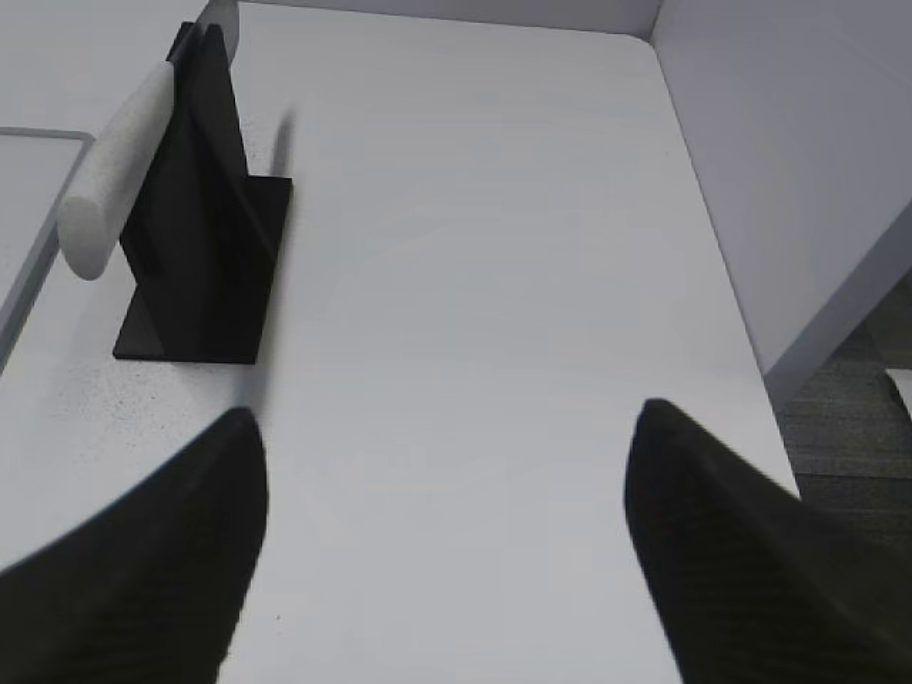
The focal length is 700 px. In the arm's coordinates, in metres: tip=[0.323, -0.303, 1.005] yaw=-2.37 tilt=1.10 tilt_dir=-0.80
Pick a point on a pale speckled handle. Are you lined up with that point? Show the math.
Pale speckled handle: pixel (96, 205)
Spot straight below the gripper: below the image
Offset right in the image ≈ -0.133 m
Offset up in the image ≈ 0.149 m
Image right, in the arm's axes = (cos(yaw), sin(yaw)) = (cos(-2.37), sin(-2.37)) = (-0.717, -0.697)
Image up, in the arm's axes = (-sin(yaw), cos(yaw)) = (0.697, -0.717)
Move = offset right × image right + offset up × image up = -0.133 × (-0.717, -0.697) + 0.149 × (0.697, -0.717) = (0.199, -0.014) m
Target = tip + move = (0.323, -0.303) + (0.199, -0.014) = (0.522, -0.317) m
Length of the move = √(0.199² + (-0.014)²) = 0.199 m
Lined up (within 0.02 m)? 0.199 ≥ 0.02, so no
